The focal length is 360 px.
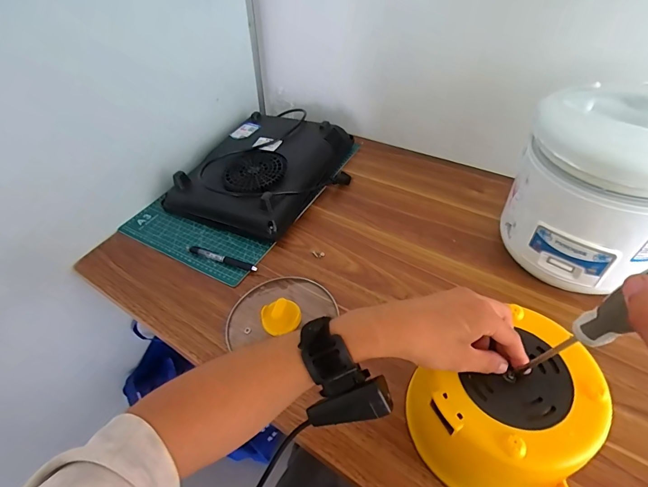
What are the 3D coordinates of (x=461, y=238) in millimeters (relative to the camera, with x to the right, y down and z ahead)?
(232, -9, 608)

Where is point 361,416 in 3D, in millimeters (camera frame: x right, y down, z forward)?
(32, 145, 303)

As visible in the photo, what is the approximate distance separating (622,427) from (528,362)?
0.648 ft

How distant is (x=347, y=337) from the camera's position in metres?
0.294

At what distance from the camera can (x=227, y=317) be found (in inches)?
20.87

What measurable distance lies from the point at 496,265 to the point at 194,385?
46.4 centimetres

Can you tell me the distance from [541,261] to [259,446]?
36.40 inches

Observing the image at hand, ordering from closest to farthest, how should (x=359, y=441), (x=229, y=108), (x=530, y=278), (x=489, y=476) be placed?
(x=489, y=476) < (x=359, y=441) < (x=530, y=278) < (x=229, y=108)

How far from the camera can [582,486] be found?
37.4cm

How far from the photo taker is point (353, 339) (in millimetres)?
294

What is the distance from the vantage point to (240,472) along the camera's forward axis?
101.3cm

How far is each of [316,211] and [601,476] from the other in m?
0.522

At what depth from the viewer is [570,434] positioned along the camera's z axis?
29.2 cm

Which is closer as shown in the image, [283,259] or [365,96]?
[283,259]

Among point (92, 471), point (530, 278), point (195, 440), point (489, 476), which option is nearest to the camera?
point (92, 471)

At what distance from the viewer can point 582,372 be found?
0.322m

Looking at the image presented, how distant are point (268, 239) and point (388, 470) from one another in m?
0.387

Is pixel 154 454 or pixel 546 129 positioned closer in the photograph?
pixel 154 454

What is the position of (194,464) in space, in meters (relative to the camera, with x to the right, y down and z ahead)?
(-0.108, 0.183, 0.299)

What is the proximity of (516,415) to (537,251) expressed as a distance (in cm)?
26.2

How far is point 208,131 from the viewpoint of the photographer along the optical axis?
83.8 cm

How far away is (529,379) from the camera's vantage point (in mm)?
331

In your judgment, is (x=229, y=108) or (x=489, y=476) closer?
(x=489, y=476)
